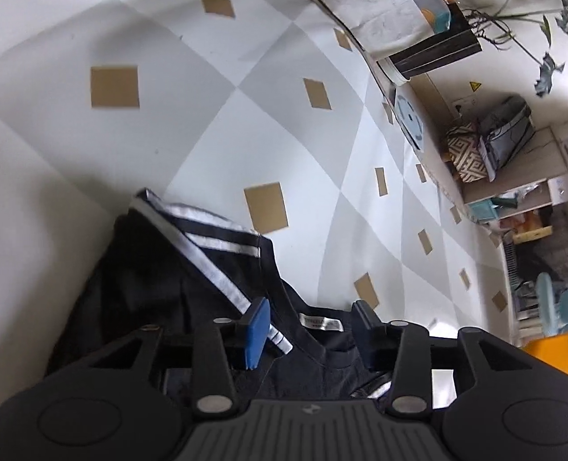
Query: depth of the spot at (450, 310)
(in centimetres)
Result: 52.8
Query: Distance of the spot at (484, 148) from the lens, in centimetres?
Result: 145.9
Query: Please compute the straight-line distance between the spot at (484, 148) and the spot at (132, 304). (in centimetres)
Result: 177.0
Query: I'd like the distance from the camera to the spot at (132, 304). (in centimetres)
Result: 16.0
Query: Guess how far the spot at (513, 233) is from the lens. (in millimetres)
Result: 2065
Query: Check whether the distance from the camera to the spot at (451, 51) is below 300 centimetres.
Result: Yes
